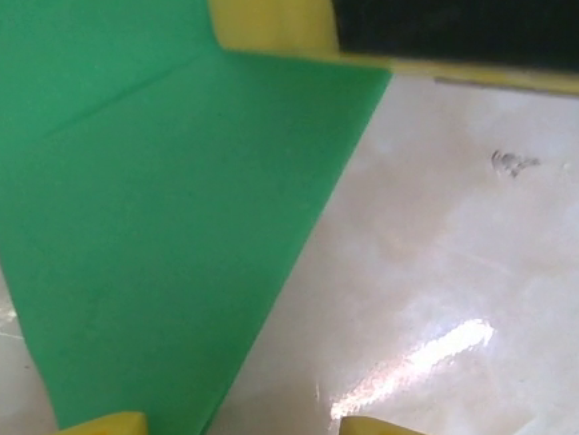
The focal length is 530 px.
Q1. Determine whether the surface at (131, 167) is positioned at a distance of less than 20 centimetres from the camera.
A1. yes

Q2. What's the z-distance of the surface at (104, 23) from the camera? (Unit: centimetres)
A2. 10.7

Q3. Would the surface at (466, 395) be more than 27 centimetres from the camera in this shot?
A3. no

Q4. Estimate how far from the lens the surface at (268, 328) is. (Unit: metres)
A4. 0.115

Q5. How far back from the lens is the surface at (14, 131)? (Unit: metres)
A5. 0.103

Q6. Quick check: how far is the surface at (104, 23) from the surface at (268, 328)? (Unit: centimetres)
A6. 7.3

